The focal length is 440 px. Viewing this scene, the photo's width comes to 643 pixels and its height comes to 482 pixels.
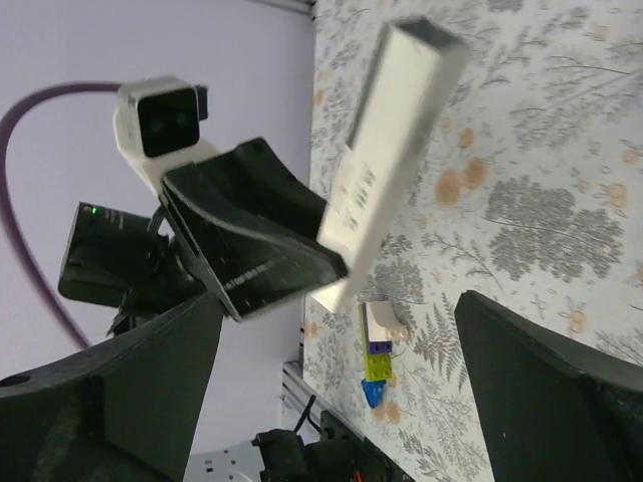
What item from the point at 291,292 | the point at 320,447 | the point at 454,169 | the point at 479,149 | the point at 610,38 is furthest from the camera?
the point at 320,447

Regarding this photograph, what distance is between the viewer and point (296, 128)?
0.886 meters

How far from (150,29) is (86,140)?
0.726ft

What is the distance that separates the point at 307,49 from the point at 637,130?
721 mm

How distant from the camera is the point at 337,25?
2.320 feet

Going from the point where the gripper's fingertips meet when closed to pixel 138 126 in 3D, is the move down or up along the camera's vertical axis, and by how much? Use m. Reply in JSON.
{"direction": "up", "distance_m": 0.088}

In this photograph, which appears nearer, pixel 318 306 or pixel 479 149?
pixel 479 149

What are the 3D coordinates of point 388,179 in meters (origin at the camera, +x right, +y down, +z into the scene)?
(0.027, -0.025, 0.172)

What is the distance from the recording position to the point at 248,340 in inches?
34.48

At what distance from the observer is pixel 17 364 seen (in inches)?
28.22

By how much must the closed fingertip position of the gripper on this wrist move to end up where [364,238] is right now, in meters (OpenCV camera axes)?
(0.014, -0.021, 0.048)

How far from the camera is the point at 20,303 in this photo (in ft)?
2.340

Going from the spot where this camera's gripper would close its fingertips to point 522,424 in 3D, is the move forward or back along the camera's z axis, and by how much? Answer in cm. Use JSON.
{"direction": "back", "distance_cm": 5.6}

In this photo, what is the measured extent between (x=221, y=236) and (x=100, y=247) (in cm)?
10.8

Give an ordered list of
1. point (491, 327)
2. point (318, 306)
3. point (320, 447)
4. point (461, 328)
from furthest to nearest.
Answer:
point (318, 306), point (320, 447), point (461, 328), point (491, 327)

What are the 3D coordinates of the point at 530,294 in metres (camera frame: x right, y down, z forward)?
(0.176, 0.045, 0.355)

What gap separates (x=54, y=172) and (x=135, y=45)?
9.95 inches

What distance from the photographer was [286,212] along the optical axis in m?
0.265

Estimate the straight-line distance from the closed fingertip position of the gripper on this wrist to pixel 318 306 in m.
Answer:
0.606

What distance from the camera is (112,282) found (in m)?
0.323

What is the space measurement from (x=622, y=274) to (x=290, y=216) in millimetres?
229

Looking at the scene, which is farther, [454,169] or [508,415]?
[454,169]

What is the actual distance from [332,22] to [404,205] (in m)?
0.385

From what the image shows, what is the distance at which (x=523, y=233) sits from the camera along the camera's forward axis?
0.363m

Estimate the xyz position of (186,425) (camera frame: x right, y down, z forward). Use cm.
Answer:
(-3.6, 4.9, 11.7)

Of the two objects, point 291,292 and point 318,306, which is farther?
point 318,306

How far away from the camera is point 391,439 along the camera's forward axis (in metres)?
0.541
